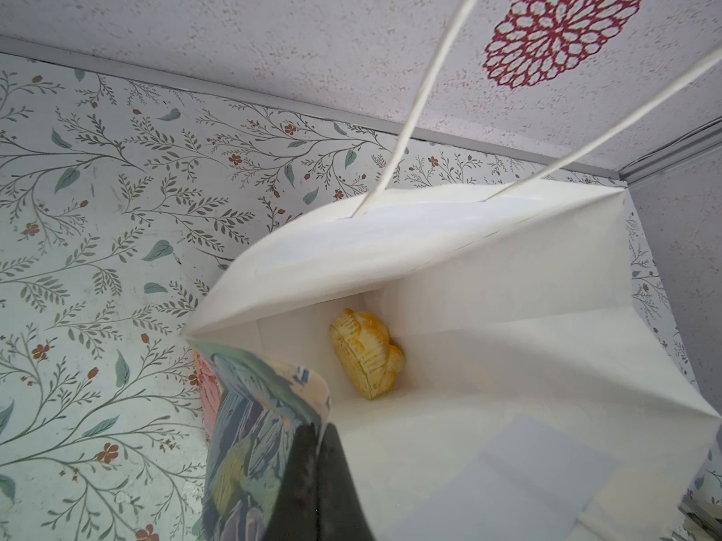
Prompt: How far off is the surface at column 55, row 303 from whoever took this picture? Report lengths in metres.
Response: I'd estimate 0.249 m.

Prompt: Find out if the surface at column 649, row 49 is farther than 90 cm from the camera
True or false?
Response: False

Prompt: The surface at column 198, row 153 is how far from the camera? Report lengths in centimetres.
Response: About 34.7 cm from the camera.

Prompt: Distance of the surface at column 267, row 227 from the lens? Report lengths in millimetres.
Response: I'd say 363 mm.

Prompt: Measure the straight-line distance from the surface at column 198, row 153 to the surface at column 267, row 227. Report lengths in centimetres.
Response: Roughly 12.0 cm.

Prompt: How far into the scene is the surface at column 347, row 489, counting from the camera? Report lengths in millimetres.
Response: Around 70 mm.

